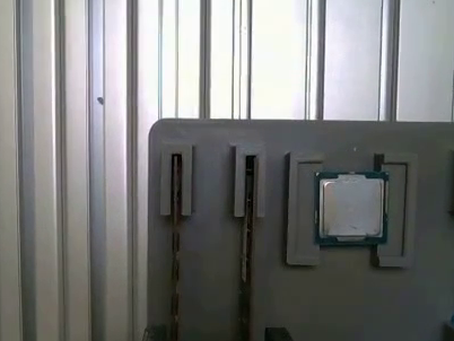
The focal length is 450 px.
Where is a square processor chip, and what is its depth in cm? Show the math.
Position in the image: (349, 197)
Endpoints: (351, 172), (351, 244)
Apparent size = 244 - 172 = 72 px
Real size ≈ 3.7 cm
Depth = focal length × real size / apparent size = 450 × 3.7 / 72 = 23.1 cm
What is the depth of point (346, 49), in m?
0.237
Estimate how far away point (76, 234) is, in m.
0.249
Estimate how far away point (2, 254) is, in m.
0.251
